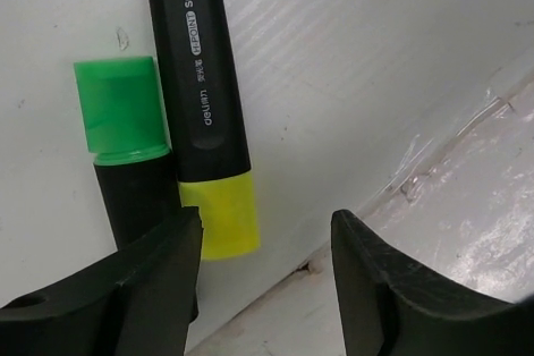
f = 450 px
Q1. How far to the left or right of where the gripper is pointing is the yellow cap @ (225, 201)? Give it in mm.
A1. left 15 millimeters

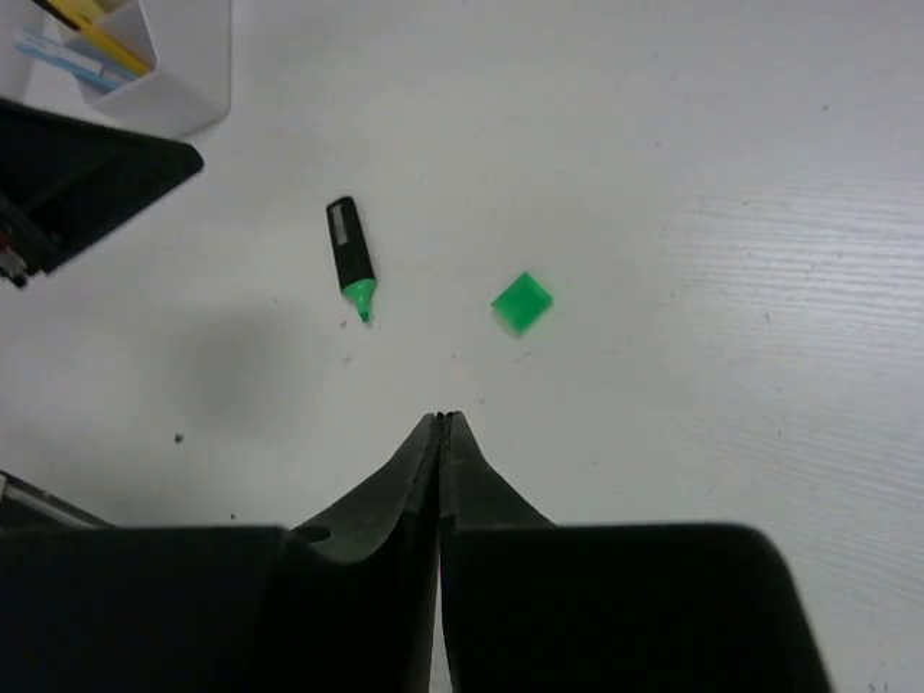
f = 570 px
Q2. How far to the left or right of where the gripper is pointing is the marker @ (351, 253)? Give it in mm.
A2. left 74 millimeters

